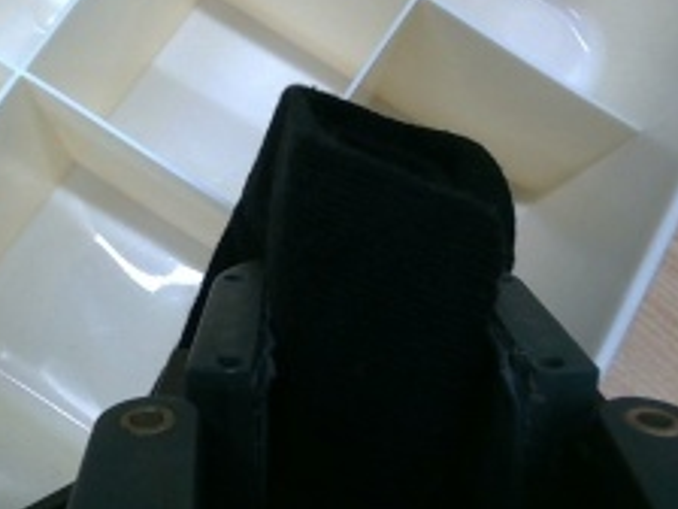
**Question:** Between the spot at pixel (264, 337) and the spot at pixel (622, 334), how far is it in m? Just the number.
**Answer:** 0.06

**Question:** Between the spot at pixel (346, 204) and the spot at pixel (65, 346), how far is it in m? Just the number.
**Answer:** 0.11

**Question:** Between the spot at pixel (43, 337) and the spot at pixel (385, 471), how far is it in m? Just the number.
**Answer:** 0.11

